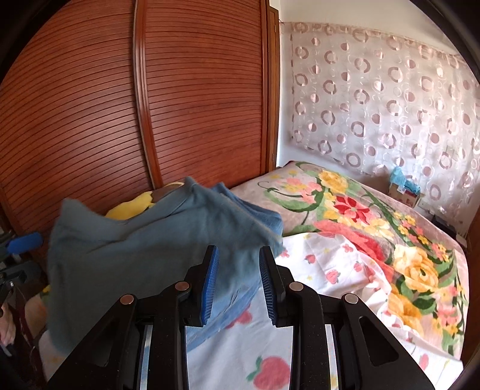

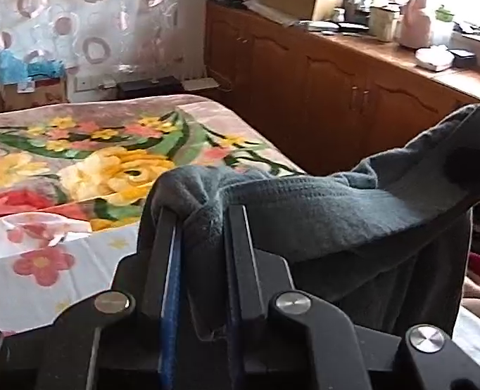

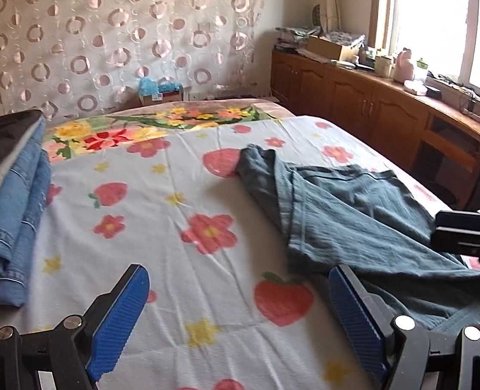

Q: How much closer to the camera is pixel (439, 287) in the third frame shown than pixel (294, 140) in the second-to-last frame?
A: 182.5 cm
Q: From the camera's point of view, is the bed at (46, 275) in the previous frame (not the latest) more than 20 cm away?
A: Yes
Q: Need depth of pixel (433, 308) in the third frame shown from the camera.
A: Around 18.4 cm
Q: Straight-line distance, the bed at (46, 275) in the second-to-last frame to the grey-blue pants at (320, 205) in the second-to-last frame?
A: Around 38.9 cm
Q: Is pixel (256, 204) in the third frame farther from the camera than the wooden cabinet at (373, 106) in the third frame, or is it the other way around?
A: The wooden cabinet at (373, 106) in the third frame
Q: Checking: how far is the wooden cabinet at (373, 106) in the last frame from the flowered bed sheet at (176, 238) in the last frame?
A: Around 152.1 cm
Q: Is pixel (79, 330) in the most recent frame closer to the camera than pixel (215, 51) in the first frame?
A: Yes
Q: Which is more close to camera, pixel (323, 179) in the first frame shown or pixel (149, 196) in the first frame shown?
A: Pixel (149, 196) in the first frame shown
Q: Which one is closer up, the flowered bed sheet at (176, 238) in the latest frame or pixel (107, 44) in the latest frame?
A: The flowered bed sheet at (176, 238) in the latest frame
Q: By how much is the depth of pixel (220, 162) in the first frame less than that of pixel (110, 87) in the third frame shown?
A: 72.1 cm
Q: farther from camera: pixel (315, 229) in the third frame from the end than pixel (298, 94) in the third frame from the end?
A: No
